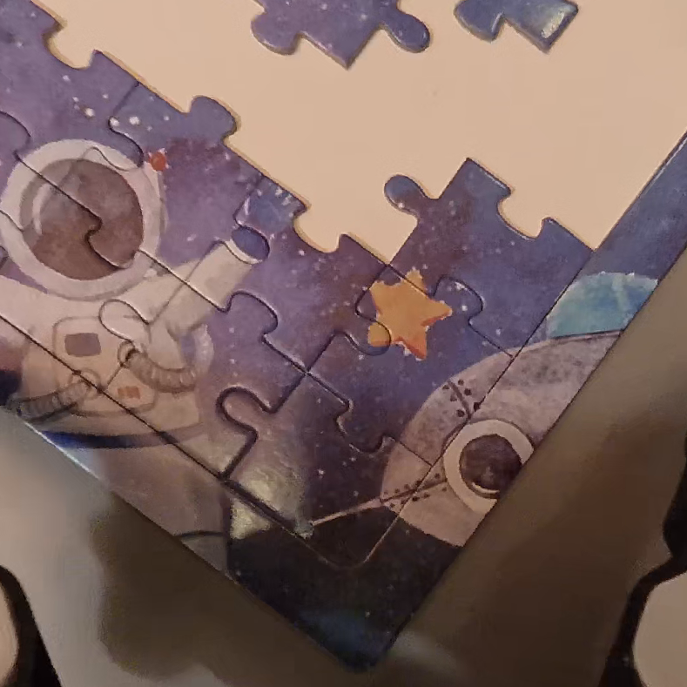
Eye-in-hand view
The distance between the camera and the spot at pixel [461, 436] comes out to fourteen centimetres.
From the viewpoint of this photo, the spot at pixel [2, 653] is seven centimetres away.
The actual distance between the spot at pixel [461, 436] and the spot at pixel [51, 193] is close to ten centimetres.
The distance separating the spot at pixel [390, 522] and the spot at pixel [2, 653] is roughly eight centimetres.
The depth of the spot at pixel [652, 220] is fifteen centimetres.
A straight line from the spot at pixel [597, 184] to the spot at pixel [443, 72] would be four centimetres long.
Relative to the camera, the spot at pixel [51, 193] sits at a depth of fourteen centimetres.
